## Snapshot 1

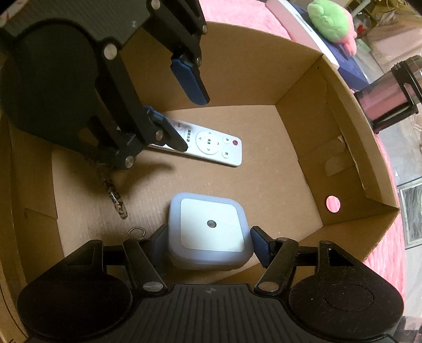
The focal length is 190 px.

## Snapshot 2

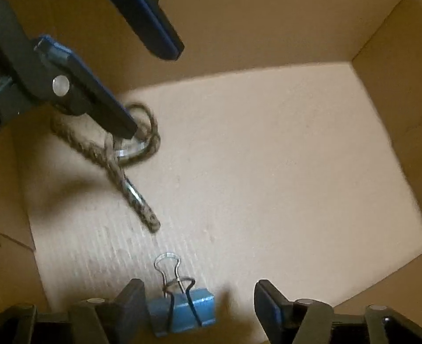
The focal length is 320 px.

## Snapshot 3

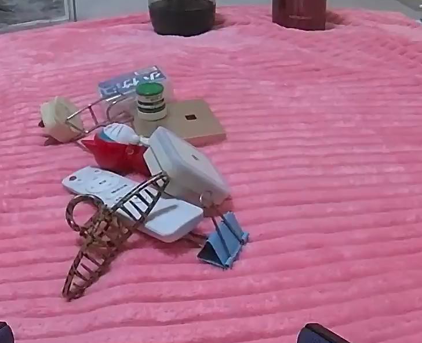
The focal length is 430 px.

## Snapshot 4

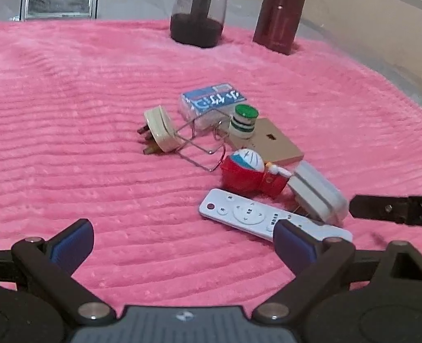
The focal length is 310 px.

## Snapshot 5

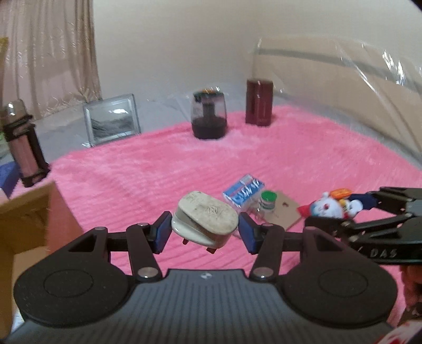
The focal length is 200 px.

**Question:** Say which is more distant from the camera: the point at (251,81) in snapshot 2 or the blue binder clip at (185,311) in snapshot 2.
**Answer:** point at (251,81) in snapshot 2

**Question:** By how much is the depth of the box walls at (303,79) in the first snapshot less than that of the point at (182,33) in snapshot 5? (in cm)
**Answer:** 92.6

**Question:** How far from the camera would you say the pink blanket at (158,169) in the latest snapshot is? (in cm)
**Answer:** 50.4

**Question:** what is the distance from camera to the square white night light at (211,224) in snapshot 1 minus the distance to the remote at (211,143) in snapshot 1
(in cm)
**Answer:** -8.3

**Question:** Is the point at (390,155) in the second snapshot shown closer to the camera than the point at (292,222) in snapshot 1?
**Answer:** no

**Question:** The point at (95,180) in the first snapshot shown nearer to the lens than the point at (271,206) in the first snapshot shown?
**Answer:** yes

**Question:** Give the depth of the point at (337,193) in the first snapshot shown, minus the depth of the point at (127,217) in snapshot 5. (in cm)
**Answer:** -15.6

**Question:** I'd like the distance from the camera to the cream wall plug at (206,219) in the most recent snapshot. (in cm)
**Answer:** 13.9

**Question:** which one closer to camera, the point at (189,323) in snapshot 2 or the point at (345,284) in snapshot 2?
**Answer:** point at (189,323) in snapshot 2

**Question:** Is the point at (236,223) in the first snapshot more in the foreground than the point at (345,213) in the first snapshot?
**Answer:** yes

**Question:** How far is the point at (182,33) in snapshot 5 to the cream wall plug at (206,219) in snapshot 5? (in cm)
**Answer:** 140.8

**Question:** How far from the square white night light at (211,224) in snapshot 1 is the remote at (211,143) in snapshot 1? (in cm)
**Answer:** 10.7

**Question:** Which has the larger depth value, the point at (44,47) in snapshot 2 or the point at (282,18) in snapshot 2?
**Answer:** point at (282,18) in snapshot 2

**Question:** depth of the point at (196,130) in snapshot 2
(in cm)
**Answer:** 23.6

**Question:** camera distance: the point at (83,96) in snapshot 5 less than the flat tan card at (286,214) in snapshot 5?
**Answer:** no

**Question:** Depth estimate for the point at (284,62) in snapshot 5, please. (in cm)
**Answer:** 125.5

